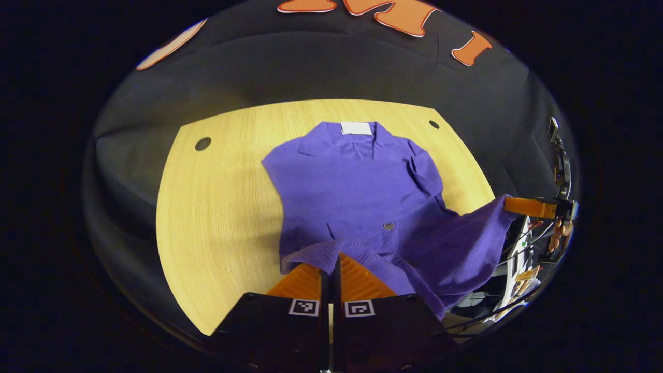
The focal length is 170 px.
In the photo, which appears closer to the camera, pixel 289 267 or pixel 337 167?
pixel 289 267

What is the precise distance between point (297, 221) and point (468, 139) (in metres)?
1.12

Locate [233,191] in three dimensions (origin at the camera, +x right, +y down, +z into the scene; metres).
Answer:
(-0.214, 0.005, 0.317)

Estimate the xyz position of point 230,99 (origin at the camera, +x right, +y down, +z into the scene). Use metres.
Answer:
(-0.322, -0.326, 0.379)

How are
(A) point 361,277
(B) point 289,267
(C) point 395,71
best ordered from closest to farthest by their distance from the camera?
(A) point 361,277 → (B) point 289,267 → (C) point 395,71

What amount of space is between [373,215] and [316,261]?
0.23 meters

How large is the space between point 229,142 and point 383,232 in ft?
1.51

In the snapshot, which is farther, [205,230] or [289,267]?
[205,230]

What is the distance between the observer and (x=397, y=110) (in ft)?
1.83

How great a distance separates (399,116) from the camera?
21.22 inches

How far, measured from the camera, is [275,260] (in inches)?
10.57

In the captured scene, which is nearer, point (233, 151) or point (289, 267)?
point (289, 267)

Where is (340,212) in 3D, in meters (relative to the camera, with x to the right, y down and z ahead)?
(0.017, 0.049, 0.320)

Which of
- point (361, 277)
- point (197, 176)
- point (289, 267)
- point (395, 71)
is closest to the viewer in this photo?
point (361, 277)

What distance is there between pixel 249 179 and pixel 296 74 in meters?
0.36

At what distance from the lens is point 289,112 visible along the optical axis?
0.46 metres

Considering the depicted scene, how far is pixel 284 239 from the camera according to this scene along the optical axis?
0.935 ft

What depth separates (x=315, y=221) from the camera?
308 millimetres

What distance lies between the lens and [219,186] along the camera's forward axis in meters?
0.32

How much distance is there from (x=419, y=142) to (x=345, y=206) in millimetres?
378

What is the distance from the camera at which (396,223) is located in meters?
0.32

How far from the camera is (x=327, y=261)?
0.402ft

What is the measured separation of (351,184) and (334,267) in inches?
9.95
